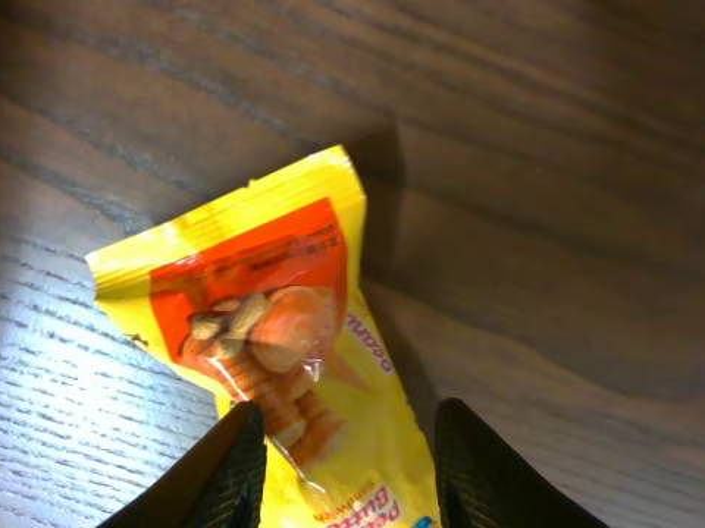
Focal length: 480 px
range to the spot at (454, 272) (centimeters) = 13.2
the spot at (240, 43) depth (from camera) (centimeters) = 12.0
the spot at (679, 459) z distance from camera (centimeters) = 14.5
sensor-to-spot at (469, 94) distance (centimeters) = 12.5
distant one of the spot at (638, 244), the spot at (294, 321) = spot at (638, 244)
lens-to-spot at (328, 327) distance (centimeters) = 10.7
